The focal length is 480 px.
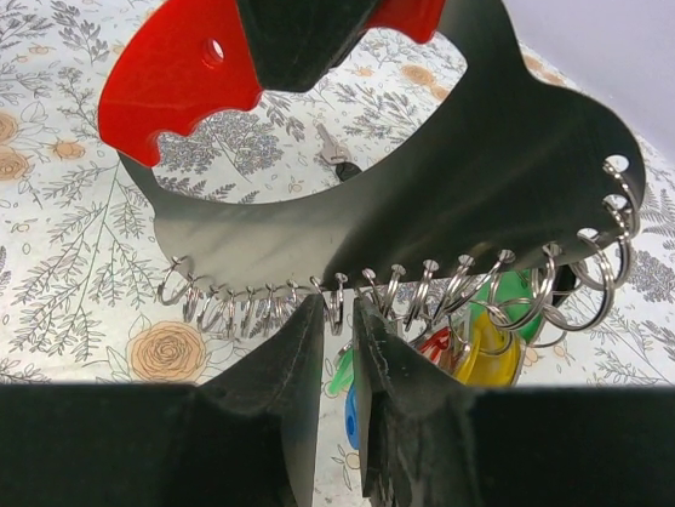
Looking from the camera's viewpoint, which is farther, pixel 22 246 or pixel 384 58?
pixel 384 58

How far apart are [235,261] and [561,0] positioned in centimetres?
66.9

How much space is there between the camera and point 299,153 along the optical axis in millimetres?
385

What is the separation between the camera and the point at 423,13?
8.3cm

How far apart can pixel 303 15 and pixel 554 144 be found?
5.3cm

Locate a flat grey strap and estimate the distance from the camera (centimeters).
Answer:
[432, 195], 11.1 centimeters

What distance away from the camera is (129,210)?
1.005 feet

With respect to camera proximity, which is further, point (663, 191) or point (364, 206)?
point (663, 191)

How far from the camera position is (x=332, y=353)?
27.8 centimetres

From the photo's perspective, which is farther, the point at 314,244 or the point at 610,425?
the point at 314,244

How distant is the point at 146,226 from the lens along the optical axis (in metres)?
0.302

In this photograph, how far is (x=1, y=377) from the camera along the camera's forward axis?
0.226 metres

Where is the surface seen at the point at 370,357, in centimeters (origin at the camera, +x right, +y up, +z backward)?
(0.7, -2.1, -9.5)

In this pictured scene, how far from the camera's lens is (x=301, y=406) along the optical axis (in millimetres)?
77

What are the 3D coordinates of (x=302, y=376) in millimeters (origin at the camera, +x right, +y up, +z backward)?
(-6, -22, -87)

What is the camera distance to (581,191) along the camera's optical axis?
9.6 centimetres

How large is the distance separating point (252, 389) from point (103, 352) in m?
0.202

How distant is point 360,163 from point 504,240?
0.970 feet
